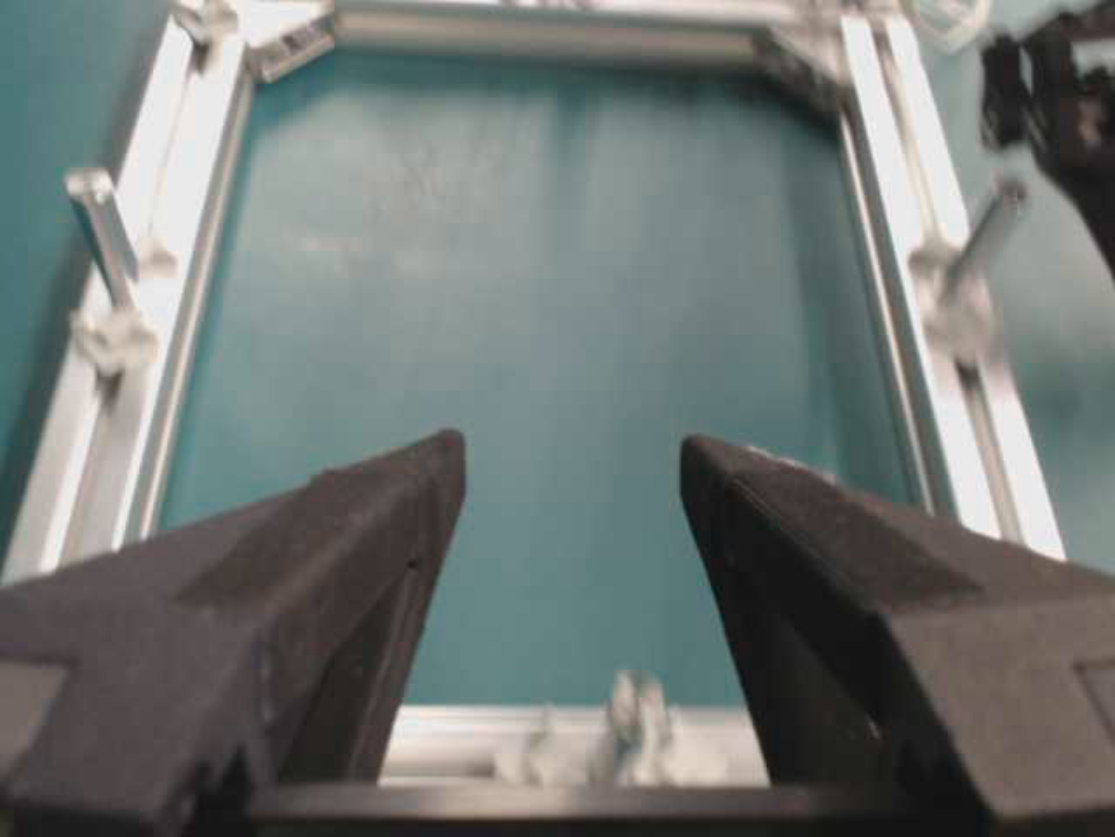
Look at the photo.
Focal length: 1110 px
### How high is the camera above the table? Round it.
31 cm

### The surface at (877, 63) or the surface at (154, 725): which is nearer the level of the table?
the surface at (877, 63)

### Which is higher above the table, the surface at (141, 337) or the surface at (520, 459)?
the surface at (141, 337)

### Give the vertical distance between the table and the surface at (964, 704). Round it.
26 cm

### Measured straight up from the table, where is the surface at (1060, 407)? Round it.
0 cm

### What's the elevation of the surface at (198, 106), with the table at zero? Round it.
2 cm

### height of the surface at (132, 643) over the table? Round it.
25 cm

